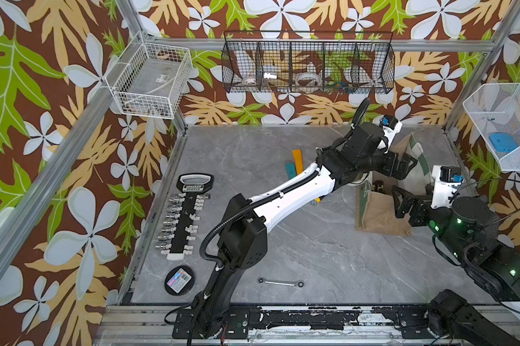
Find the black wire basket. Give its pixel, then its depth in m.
(330, 61), 0.979 m
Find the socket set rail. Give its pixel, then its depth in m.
(173, 241), 0.896 m
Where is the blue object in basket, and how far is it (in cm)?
(502, 142), 81.8 cm
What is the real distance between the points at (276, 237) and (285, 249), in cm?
5.1
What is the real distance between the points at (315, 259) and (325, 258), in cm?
3.0
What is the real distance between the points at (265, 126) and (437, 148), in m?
0.746
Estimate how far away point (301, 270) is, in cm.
85.1
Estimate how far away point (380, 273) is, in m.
0.843
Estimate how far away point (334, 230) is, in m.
0.928
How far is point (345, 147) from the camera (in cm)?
63.6
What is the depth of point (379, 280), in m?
0.832
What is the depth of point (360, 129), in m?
0.604
